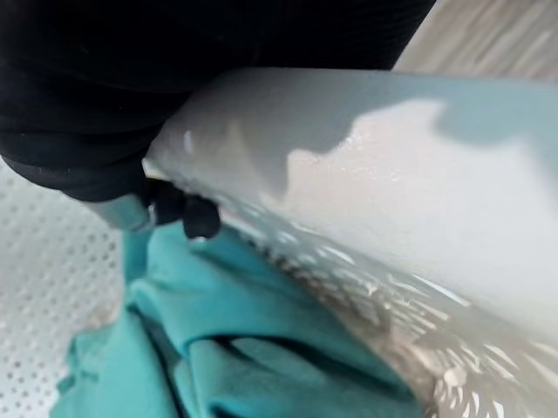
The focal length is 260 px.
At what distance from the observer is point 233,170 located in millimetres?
66

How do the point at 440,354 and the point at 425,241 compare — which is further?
the point at 440,354

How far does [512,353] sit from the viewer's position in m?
0.06

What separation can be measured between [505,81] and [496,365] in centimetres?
9.1

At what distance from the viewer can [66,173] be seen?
0.06 meters

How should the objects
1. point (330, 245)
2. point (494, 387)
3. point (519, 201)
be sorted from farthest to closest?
point (494, 387), point (330, 245), point (519, 201)

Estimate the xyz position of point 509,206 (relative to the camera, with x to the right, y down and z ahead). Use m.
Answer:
(0.034, -0.002, 0.037)

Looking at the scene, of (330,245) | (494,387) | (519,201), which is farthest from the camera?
(494,387)

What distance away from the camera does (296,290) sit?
0.12 meters

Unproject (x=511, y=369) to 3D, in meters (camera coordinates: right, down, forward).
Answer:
(0.070, 0.044, 0.075)

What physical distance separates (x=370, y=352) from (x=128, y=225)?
10.8 cm

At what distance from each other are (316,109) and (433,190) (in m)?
0.02

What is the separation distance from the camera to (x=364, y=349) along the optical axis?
0.360 feet

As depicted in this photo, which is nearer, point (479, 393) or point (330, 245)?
point (330, 245)

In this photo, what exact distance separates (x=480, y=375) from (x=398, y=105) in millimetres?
102

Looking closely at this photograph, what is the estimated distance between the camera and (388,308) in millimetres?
92

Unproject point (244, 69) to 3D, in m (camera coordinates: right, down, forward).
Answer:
(-0.006, -0.036, 0.062)

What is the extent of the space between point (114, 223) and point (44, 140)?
37 mm

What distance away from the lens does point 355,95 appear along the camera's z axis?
0.04 m

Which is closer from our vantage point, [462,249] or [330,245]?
[462,249]

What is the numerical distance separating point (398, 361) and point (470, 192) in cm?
10.4

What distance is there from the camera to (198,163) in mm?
73

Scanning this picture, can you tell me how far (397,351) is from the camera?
115 millimetres
